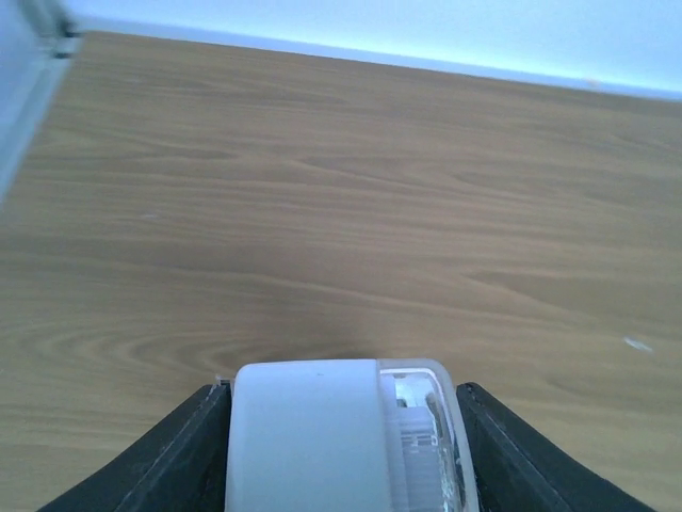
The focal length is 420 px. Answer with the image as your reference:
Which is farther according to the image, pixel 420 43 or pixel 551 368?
pixel 420 43

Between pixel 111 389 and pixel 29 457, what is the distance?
0.051 m

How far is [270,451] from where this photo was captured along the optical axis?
0.247ft

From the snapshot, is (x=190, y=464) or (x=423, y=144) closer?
(x=190, y=464)

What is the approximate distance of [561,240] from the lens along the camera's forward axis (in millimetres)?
329

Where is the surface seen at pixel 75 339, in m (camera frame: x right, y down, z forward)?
(-0.165, 0.050, 0.259)

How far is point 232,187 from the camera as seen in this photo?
320 millimetres

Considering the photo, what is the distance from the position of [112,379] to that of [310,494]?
0.225 m

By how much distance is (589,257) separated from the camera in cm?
32.5

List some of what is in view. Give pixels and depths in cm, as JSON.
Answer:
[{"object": "metronome", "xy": [320, 426], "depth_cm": 7.7}]

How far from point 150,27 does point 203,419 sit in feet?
1.437

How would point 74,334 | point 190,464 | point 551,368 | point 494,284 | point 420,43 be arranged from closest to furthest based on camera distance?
point 190,464 → point 74,334 → point 551,368 → point 494,284 → point 420,43

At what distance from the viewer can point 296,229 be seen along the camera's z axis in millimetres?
309

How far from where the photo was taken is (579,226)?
0.337 metres

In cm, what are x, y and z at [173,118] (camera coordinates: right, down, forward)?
(-13.8, -11.7, 34.4)

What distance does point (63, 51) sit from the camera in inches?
14.67

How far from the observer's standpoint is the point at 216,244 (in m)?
0.297

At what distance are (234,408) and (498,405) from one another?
0.050 meters
